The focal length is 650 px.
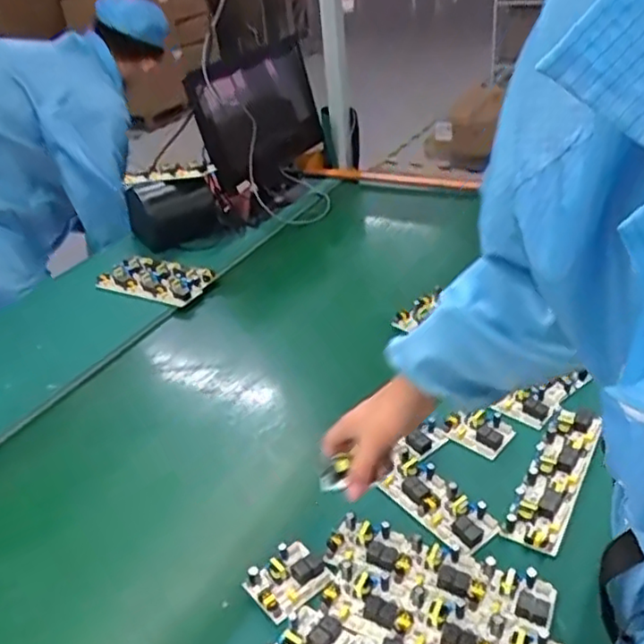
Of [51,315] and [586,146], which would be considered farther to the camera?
[51,315]

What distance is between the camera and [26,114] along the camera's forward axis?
72.33 inches

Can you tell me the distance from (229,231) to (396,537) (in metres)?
0.996

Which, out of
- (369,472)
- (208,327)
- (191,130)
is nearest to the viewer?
(369,472)

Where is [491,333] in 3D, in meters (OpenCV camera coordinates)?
(0.148, 0.010, 0.571)

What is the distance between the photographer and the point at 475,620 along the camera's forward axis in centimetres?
65.2

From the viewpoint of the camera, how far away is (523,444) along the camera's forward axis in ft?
2.798

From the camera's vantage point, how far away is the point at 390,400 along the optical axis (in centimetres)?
64.3

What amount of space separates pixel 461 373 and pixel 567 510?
29.5 centimetres

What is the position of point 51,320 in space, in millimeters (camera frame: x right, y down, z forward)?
(-543, -3, 1309)

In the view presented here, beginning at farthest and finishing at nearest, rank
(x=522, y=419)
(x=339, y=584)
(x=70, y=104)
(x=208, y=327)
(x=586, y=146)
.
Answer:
(x=70, y=104)
(x=208, y=327)
(x=522, y=419)
(x=339, y=584)
(x=586, y=146)

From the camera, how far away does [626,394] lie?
309mm

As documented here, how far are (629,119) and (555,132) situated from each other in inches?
3.59

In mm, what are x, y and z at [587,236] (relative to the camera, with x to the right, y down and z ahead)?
(140, -45, 345)

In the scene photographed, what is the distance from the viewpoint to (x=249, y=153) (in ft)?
4.978

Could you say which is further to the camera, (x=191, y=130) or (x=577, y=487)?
(x=191, y=130)

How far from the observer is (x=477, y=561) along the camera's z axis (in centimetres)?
71.1

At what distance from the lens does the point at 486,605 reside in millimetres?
663

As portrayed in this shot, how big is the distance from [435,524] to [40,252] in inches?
70.18

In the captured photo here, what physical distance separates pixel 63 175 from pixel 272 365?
3.608 feet

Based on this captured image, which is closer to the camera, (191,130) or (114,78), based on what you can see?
(191,130)

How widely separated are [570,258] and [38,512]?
82.3 centimetres

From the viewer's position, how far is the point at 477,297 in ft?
2.017
